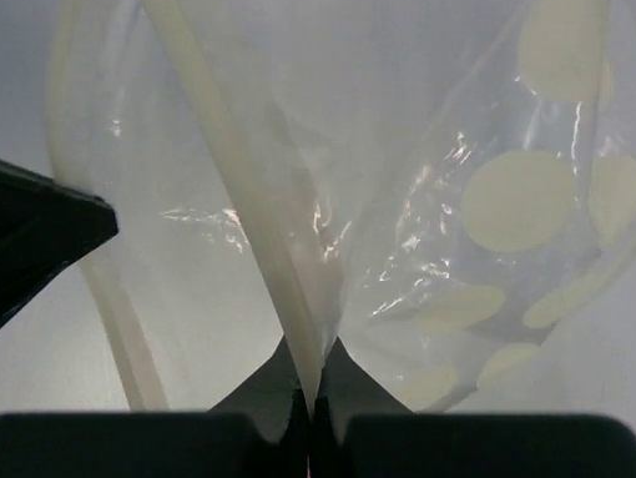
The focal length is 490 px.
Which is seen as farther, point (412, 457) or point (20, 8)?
point (20, 8)

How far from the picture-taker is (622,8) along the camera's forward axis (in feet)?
1.219

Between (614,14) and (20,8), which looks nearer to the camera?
(20,8)

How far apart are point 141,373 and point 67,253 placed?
0.203 m

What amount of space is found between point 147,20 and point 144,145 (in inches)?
3.21

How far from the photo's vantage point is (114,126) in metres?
0.337

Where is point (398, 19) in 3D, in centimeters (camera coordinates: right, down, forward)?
(5.7, -15.5, 35.3)

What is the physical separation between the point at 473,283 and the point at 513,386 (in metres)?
0.095

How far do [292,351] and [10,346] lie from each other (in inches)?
12.41

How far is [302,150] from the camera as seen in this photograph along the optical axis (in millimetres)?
356

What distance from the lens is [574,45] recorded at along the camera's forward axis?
0.366 m

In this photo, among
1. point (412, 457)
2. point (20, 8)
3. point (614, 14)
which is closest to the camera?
point (412, 457)

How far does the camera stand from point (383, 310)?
0.355m

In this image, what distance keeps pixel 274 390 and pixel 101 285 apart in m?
0.296

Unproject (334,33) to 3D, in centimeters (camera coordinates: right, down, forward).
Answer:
(1.2, -14.4, 35.0)

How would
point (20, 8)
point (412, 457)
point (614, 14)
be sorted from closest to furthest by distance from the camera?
point (412, 457)
point (20, 8)
point (614, 14)

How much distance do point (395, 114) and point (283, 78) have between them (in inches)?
3.32

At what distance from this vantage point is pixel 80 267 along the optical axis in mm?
342

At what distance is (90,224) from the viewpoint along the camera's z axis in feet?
0.593

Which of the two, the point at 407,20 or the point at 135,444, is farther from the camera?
the point at 407,20

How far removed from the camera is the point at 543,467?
0.030 meters

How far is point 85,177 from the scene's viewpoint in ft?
1.115

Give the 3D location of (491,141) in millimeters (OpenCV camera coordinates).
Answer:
(129, -72, 365)
